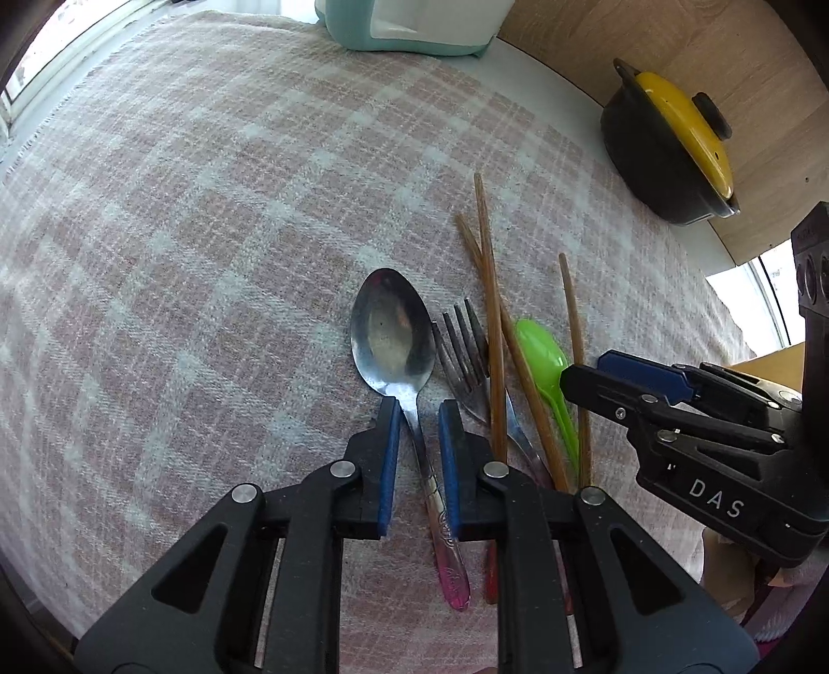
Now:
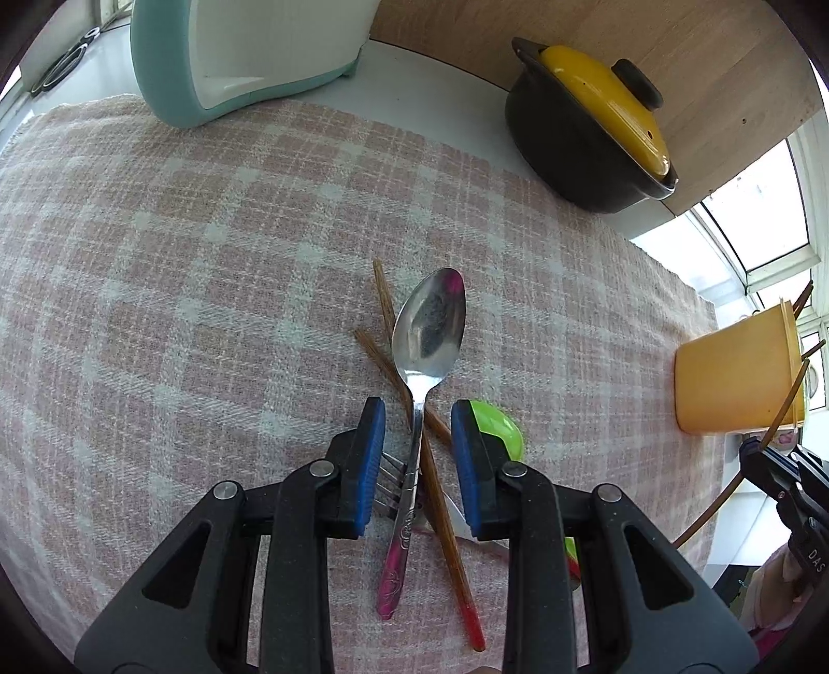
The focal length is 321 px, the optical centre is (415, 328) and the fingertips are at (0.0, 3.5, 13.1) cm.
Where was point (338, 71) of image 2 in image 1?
[471, 49]
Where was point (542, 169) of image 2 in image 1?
[626, 175]
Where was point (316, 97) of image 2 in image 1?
[450, 62]
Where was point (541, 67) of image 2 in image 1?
[635, 84]
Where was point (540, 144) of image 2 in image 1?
[626, 147]
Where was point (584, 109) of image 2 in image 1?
[666, 124]
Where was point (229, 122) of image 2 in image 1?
[380, 57]
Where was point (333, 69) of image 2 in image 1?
[468, 45]
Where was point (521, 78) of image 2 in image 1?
[617, 93]
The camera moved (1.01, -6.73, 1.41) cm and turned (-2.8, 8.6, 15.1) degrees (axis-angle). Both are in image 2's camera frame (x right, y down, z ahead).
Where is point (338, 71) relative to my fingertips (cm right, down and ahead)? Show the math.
Same point in image 1: (471, 49)
Lens distortion: too large to triangulate
Estimated depth ≈ 16.5 cm
Right of the camera ≈ -5.3 cm
Down from the camera ≈ -17.8 cm
Offset = (right, down, depth) - fingertips = (-5.3, -17.8, 16.5) - (0.0, 3.5, 13.1) = (-5.3, -21.3, 3.4) cm
Would closing now pinch that exact spot? no
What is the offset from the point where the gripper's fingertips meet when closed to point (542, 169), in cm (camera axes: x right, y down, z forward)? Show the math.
Same point in image 1: (626, 175)
Lens distortion: too large to triangulate
Estimated depth ≈ 21.4 cm
Right of the camera ≈ 9.9 cm
Down from the camera ≈ -12.4 cm
Offset = (right, down, depth) - fingertips = (9.9, -12.4, 21.4) - (0.0, 3.5, 13.1) = (9.9, -15.9, 8.3) cm
Would closing now pinch that exact spot? no
